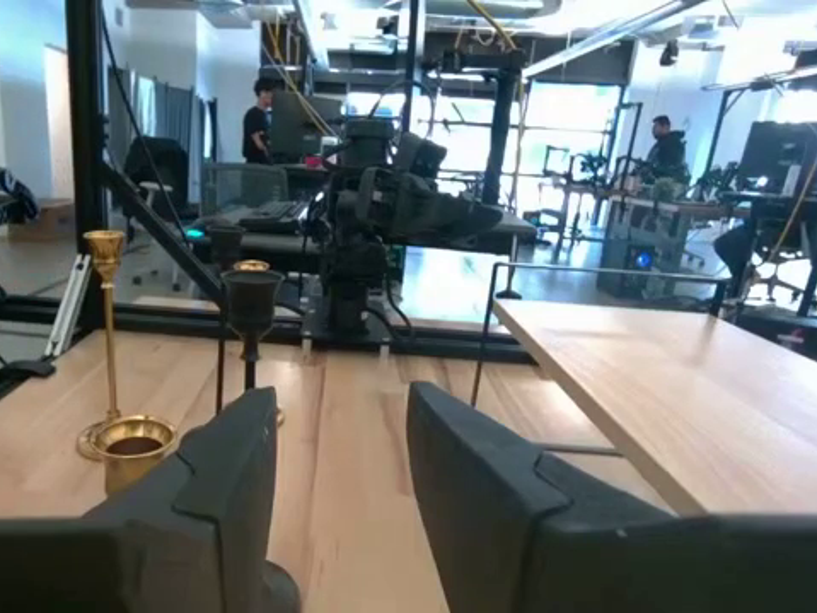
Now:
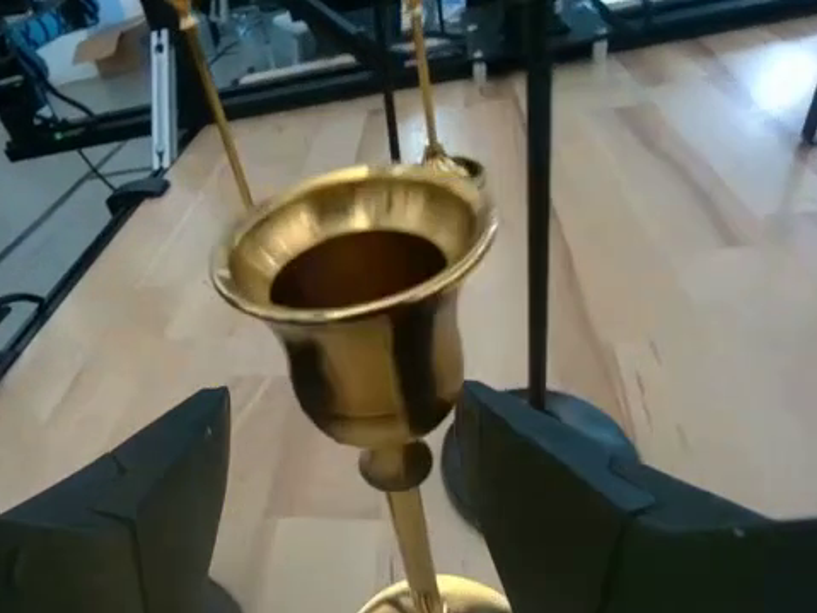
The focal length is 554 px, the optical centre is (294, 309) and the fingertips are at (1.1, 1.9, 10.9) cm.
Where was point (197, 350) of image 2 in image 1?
[46, 501]
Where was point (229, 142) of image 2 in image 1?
[111, 349]
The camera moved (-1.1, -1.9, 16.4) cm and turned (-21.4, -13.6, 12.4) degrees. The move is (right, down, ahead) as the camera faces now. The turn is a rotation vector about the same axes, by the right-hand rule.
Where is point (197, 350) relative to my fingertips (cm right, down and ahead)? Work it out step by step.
In image 1: (46, 501)
Lens distortion: small, but the shift is too small to rely on once the turn is undone
Estimated depth ~ 31.7 cm
Right of the camera = (x - centre x) * depth / focal length = (197 - 294) * 31.7 / 554 = -5.6 cm
Down from the camera = (y - centre y) * depth / focal length = (350 - 309) * 31.7 / 554 = 2.3 cm
From the fingertips = (right, down, depth) - fingertips = (-5.6, 2.3, 31.7) - (1.1, 1.9, 10.9) = (-6.7, 0.4, 20.8) cm
Is that point where the fingertips would close? no
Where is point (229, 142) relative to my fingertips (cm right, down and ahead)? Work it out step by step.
In image 1: (111, 349)
Lens distortion: small, but the shift is too small to rely on once the turn is undone
Estimated depth ~ 33.3 cm
Right of the camera = (x - centre x) * depth / focal length = (229 - 294) * 33.3 / 554 = -3.9 cm
Down from the camera = (y - centre y) * depth / focal length = (142 - 309) * 33.3 / 554 = -10.0 cm
From the fingertips = (right, down, depth) - fingertips = (-3.9, -10.0, 33.3) - (1.1, 1.9, 10.9) = (-5.0, -11.9, 22.4) cm
Is that point where the fingertips would close? no
